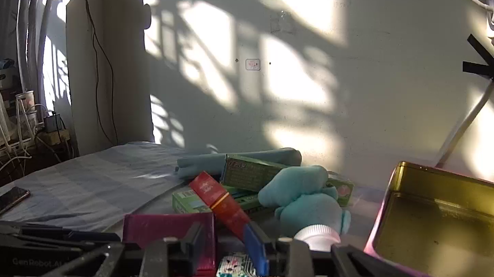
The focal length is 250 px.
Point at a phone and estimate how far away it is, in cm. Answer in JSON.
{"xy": [15, 196], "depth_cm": 38.9}
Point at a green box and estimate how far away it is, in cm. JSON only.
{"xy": [242, 173], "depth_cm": 34.0}
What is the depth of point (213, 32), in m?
0.511
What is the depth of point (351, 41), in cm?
36.6
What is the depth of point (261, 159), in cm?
39.3
